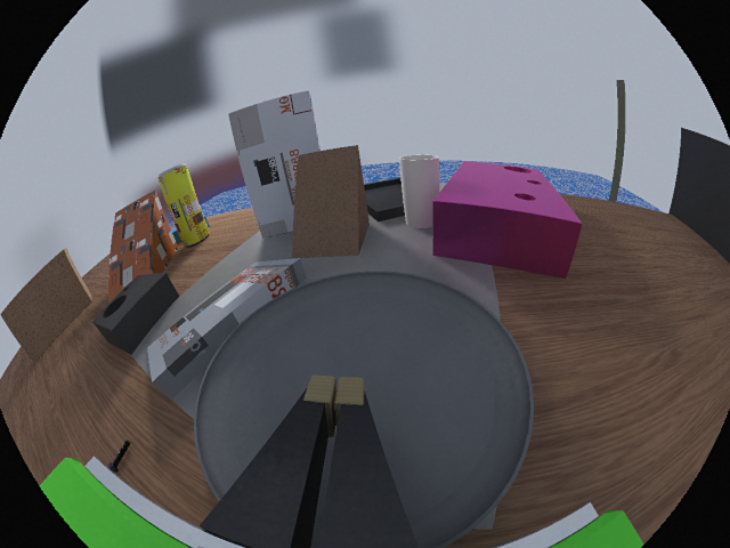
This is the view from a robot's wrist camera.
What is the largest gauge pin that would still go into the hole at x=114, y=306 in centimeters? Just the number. 4
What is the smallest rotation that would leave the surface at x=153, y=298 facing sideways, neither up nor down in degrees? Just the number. 0
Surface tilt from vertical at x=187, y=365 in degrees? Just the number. 0
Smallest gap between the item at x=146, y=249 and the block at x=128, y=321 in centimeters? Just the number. 1
